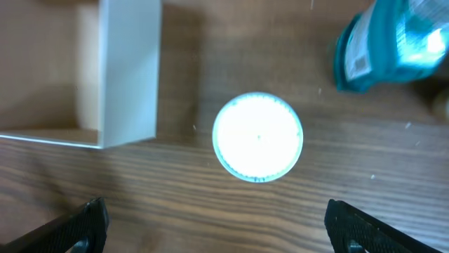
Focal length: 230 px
Query: How far do I shift left or right to line up with the blue bottle at x=393, y=46 (cm)? Tell me briefly.
Result: About 10.4 cm right.
Query: Report the distance the blue bottle at x=393, y=46 lies ahead of the fingertips along the gripper's heading. Measure in cm. Tell me briefly.
Result: Estimated 7.5 cm.
Query: Vertical misalignment, gripper frame, to the blue bottle at x=393, y=46: how much and which way (cm)? Tell me briefly.
Result: 5.8 cm up in the wrist view.
